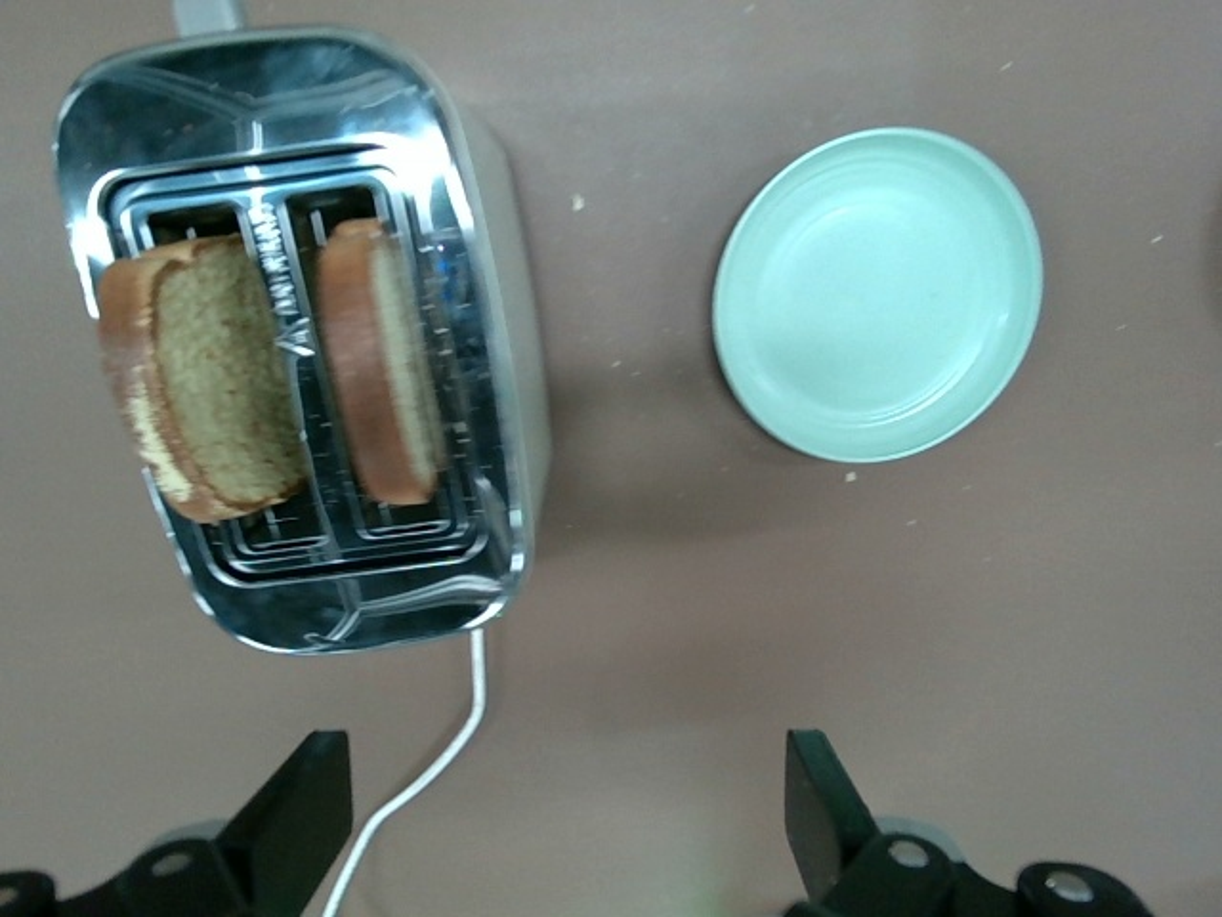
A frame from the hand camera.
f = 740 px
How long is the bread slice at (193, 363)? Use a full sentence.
At full length, the bread slice at (193, 363) measures close to 102 millimetres.
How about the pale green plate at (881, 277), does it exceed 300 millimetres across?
No.
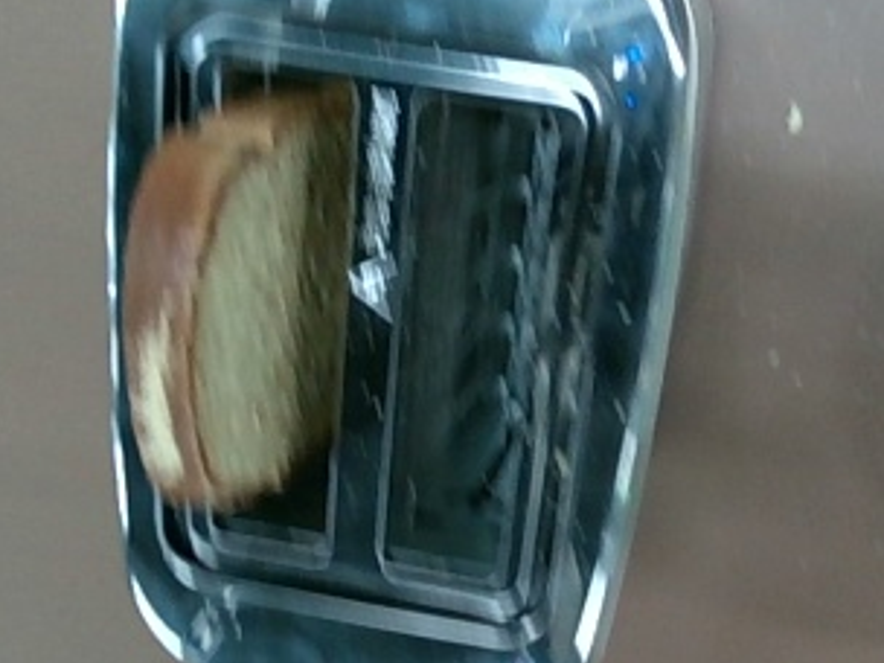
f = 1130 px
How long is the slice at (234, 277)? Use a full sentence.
At full length, the slice at (234, 277) measures close to 107 millimetres.
